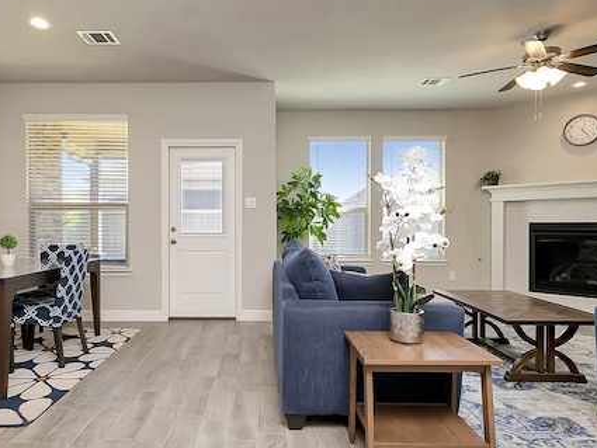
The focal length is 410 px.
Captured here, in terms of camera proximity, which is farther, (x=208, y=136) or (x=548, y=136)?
(x=548, y=136)

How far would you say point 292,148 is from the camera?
5999 millimetres

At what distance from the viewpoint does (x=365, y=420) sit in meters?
1.78

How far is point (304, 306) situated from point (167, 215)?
2885 millimetres

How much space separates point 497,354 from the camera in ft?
11.9

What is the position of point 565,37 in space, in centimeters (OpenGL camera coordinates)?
(226, 160, -383)

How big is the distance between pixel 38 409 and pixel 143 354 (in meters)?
1.10

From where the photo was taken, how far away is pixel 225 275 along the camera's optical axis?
464 centimetres

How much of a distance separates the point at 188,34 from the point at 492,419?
339 centimetres

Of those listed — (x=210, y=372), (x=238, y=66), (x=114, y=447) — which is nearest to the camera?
(x=114, y=447)

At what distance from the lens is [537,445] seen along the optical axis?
2148mm

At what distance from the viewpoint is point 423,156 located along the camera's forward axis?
186 centimetres

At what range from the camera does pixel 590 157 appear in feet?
18.1

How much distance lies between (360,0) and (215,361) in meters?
2.92

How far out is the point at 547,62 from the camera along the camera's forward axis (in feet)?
11.7

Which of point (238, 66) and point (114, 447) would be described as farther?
point (238, 66)

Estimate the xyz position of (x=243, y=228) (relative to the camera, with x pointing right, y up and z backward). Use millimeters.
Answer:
(-643, -49, -4621)

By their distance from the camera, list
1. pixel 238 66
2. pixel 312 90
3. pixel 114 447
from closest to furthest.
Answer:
pixel 114 447, pixel 238 66, pixel 312 90

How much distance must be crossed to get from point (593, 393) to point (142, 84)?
4.86 meters

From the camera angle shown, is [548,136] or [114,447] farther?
[548,136]

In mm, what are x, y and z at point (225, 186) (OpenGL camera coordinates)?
(-857, 433, -4650)

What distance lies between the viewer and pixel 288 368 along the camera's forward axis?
6.96ft

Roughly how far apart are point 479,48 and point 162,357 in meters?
3.94
